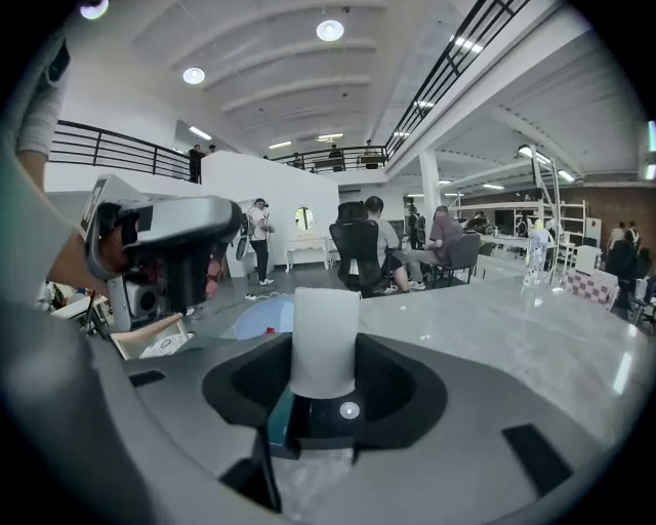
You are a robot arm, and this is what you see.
In camera coordinates, the surface at column 461, row 231 has a depth of 1.5m.
Ranking the surface at column 375, row 175 and the surface at column 238, row 266 by depth, the farther comes out as the surface at column 375, row 175.
From where the picture was taken, the surface at column 286, row 232 is about 3.7m away.
The image puts the surface at column 309, row 242 at a depth of 3.5m.
The estimated depth of the surface at column 406, row 124 from the camera is 2.8m.
The camera's distance to the surface at column 293, row 243 comes out to 3.6m.
Measured in 3D, the distance from the surface at column 293, row 243 to the surface at column 286, row 232 is 0.4m.
distance from the surface at column 238, row 266 to the surface at column 406, row 124 is roughly 5.5m
